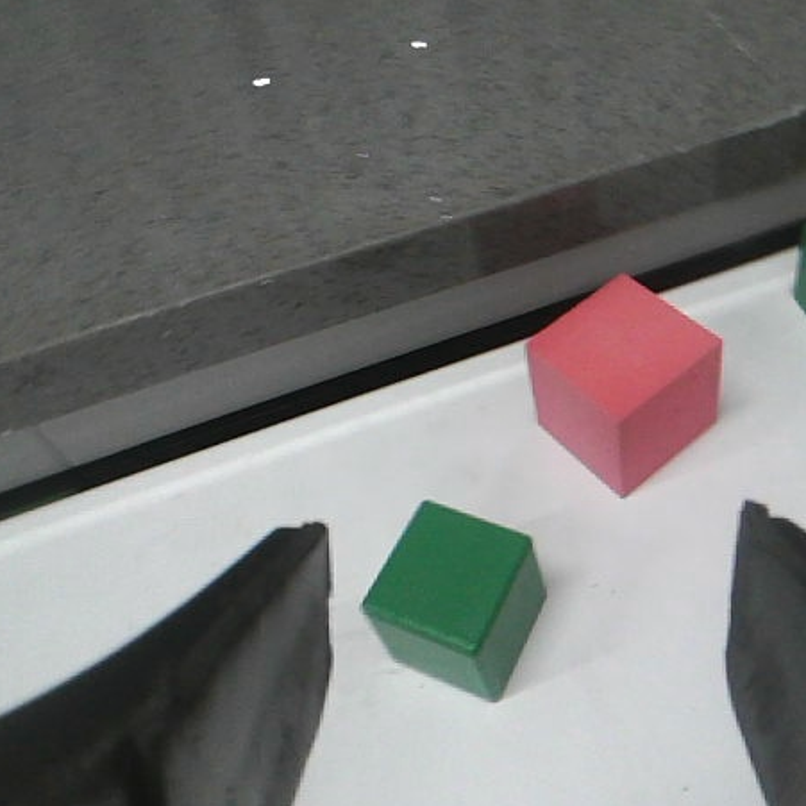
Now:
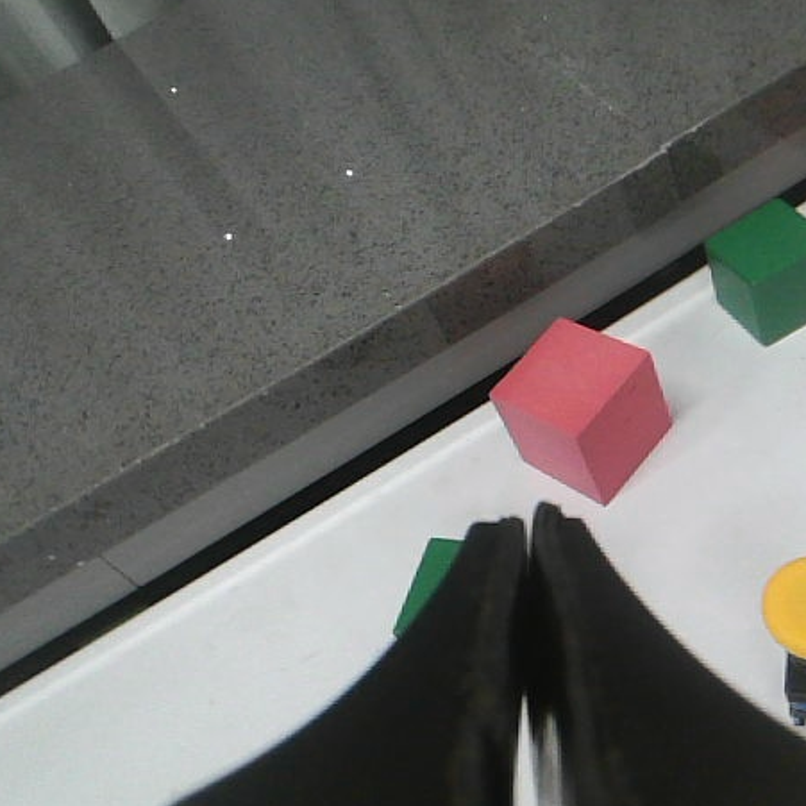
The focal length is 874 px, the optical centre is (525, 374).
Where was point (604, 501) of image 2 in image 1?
[623, 493]
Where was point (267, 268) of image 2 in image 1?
[297, 132]
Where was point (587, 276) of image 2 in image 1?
[662, 234]
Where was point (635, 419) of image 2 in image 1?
[685, 414]
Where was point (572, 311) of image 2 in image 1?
[634, 270]
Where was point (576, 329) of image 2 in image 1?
[642, 293]
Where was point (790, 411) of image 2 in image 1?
out of view
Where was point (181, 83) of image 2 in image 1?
out of view
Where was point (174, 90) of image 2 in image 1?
out of view
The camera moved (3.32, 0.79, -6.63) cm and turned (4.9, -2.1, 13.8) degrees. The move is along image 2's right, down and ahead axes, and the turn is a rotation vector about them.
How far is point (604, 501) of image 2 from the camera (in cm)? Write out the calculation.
In image 1: (623, 493)
Lens distortion: small
Without the rotation = (623, 493) rotated by (-4.9, 2.1, -13.8) degrees = (692, 539)
Shift in x = 692 - 604 = 88 px
Pixels from centre = 692 - 525 = 167 px
Depth = (focal length · move right - pixels from centre · move ahead) / shift = (874 · 3.32 - 167 · (-6.63)) / 88 = (2901.68 - (-1107.21)) / 88 = 4008.89 / 88 = 45.6 cm
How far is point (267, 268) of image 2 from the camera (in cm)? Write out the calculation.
In image 1: (297, 132)
Lens distortion: small
Without the rotation = (297, 132) rotated by (-4.9, 2.1, -13.8) degrees = (293, 267)
Shift in x = 293 - 267 = 26 px
Pixels from centre = 293 - 525 = -232 px
Depth = (focal length · move right - pixels from centre · move ahead) / shift = (874 · 3.32 - (-232) · (-6.63)) / 26 = (2901.68 - 1538.16) / 26 = 1363.52 / 26 = 52.4 cm
